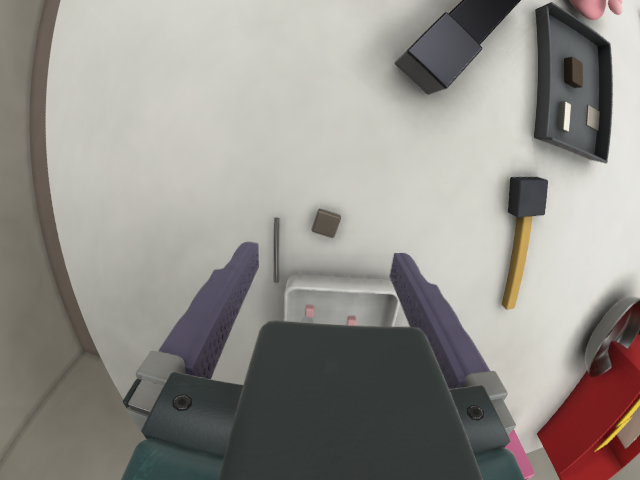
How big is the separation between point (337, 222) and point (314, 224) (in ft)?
0.06

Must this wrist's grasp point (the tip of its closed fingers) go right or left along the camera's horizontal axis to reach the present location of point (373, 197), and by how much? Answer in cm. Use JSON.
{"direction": "right", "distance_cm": 4.0}

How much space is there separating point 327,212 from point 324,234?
0.061 feet

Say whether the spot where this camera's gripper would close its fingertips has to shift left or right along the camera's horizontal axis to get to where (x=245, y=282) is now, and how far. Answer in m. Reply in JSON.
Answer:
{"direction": "left", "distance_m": 0.041}

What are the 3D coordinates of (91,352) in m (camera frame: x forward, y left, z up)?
(1.351, 1.550, -0.763)

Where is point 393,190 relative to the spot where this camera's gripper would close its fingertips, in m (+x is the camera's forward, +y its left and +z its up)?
(0.054, -0.057, 0.053)

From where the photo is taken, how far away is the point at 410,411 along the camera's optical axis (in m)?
0.03

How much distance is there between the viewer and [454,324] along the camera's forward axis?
100 millimetres

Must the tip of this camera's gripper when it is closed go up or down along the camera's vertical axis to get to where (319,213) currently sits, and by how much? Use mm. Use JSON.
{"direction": "up", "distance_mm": 33}

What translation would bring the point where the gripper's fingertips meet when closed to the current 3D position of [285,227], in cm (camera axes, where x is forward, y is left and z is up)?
(6.7, 3.3, 2.3)

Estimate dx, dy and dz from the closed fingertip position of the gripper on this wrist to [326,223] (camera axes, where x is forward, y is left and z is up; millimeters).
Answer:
(57, -2, 26)

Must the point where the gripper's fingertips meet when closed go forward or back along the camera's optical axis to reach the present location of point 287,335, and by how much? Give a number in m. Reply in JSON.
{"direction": "back", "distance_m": 0.123}

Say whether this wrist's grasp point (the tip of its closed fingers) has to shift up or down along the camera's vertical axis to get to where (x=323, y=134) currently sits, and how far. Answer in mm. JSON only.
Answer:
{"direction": "up", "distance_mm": 94}

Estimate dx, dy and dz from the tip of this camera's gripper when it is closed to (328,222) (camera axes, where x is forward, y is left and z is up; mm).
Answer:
(57, -3, 26)

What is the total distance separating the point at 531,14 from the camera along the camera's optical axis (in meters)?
0.15

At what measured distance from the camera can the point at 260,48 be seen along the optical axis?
7.16 inches

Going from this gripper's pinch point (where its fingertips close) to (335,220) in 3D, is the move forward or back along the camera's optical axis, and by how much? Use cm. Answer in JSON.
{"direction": "forward", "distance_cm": 5.6}

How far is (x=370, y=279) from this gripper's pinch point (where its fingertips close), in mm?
92

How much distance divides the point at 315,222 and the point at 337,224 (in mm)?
18

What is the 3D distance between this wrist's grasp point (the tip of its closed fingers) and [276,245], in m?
0.08
